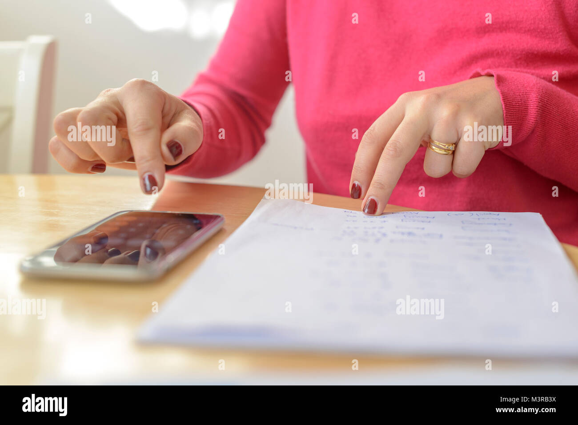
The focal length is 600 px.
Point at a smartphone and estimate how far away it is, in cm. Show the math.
Location: (126, 247)
Endpoints: (20, 269), (223, 223)
Apparent span = sqrt((223 - 20)^2 + (269 - 223)^2) = 208 px
Physical span: about 12.3 cm
Distance from the camera = focal length * physical span / apparent span = 600 * 12.3 / 208 = 35.5 cm
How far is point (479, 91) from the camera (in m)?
0.455
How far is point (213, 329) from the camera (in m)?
0.276
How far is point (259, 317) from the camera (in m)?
0.283
